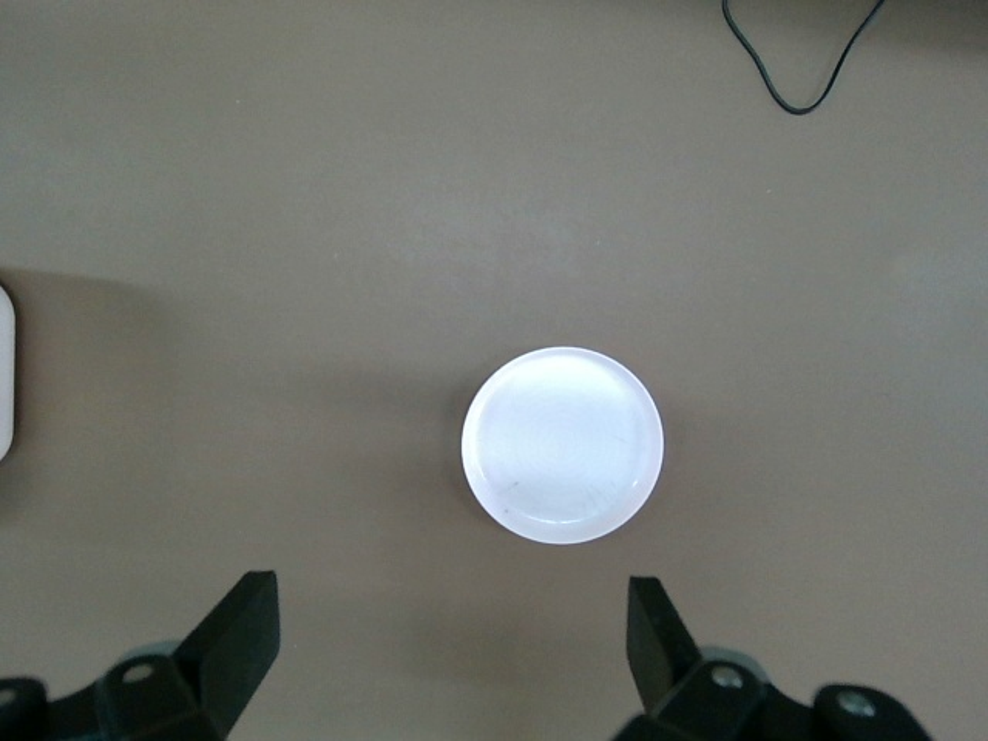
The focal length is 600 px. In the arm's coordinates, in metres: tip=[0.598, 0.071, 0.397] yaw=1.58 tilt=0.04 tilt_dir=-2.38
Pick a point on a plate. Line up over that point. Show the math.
Plate: at (564, 443)
Going straight down, the gripper lands at: (493, 400)
Offset right in the image ≈ 0.066 m
Offset up in the image ≈ -0.043 m
Image right, in the arm's axes = (cos(yaw), sin(yaw)) = (cos(1.58), sin(1.58)) = (-0.009, 1.000)
Image up, in the arm's axes = (-sin(yaw), cos(yaw)) = (-1.000, -0.009)
Move = offset right * image right + offset up * image up = 0.066 * (-0.009, 1.000) + (-0.043) * (-1.000, -0.009) = (0.042, 0.066) m
Target = tip + move = (0.598, 0.071) + (0.042, 0.066) = (0.640, 0.137) m
Distance to move = sqrt(0.042^2 + 0.066^2) = 0.078 m
Lined up before moving (within 0.02 m)? 0.078 >= 0.02, so no
